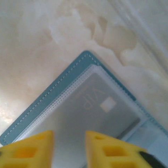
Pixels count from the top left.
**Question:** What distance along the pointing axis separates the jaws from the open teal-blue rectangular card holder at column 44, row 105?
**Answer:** 1.1 inches

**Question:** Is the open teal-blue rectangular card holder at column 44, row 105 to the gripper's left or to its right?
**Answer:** Left

